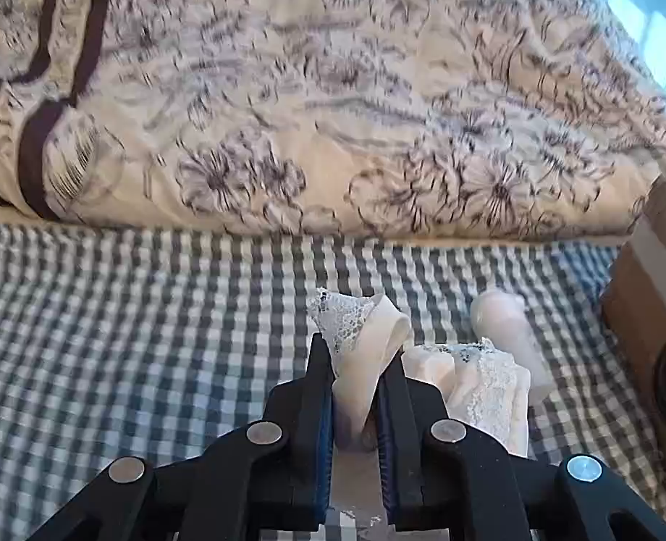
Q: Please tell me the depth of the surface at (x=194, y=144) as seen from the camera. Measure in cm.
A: 40.0 centimeters
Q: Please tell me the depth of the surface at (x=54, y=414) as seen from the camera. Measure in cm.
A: 26.1 centimeters
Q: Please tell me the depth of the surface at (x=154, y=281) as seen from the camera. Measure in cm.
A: 37.0 centimeters
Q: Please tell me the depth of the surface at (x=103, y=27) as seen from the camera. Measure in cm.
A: 50.7 centimeters
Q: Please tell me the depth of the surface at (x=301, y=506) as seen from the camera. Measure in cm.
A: 6.6 centimeters
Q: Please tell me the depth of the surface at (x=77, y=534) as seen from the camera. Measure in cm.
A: 5.1 centimeters
